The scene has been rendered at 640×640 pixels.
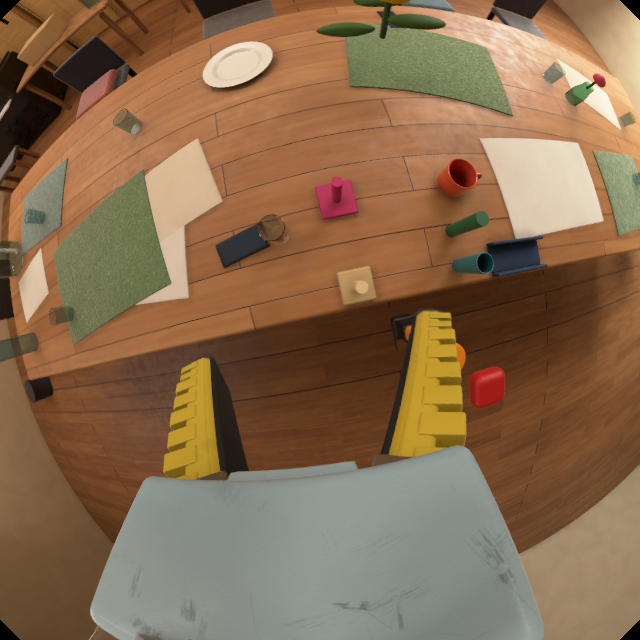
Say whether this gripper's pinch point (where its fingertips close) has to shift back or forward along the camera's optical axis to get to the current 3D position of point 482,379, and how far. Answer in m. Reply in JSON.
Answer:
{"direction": "forward", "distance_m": 0.112}

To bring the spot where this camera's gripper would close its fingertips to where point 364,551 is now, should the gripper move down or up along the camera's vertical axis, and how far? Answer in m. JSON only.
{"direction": "down", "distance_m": 0.016}

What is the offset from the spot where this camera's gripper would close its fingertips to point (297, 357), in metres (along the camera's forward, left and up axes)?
(1.402, 0.129, -0.201)

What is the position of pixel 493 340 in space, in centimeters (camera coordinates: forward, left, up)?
(145.7, -112.6, -13.3)

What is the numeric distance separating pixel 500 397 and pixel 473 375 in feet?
0.152

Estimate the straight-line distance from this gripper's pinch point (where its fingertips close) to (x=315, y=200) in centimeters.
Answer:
62.5

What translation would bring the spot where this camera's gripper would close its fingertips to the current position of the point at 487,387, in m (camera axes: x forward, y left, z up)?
(0.111, -0.192, -0.056)

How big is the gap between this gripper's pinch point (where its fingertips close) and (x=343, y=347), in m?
1.392

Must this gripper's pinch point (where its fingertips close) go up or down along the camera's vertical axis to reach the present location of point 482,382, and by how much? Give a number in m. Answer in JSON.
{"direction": "down", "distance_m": 0.050}

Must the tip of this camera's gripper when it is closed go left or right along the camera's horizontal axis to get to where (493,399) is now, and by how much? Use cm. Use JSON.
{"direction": "right", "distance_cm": 20.4}

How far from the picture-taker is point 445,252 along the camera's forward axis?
66.3 cm

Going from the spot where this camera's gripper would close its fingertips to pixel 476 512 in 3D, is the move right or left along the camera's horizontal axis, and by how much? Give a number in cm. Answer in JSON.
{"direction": "right", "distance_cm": 2.8}

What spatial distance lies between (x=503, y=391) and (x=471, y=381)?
4.5 centimetres

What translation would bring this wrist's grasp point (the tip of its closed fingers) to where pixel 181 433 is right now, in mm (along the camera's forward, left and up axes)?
(-60, 46, -21)

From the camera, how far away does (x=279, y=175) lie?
0.656m

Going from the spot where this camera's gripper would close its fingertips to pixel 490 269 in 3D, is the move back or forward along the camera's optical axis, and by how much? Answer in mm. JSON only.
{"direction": "forward", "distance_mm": 384}

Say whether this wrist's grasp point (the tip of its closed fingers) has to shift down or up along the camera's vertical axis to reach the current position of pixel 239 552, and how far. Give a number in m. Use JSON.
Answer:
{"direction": "down", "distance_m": 0.020}

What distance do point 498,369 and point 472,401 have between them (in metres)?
0.048

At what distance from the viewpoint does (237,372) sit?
5.180 ft

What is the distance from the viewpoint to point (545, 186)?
1.943 feet
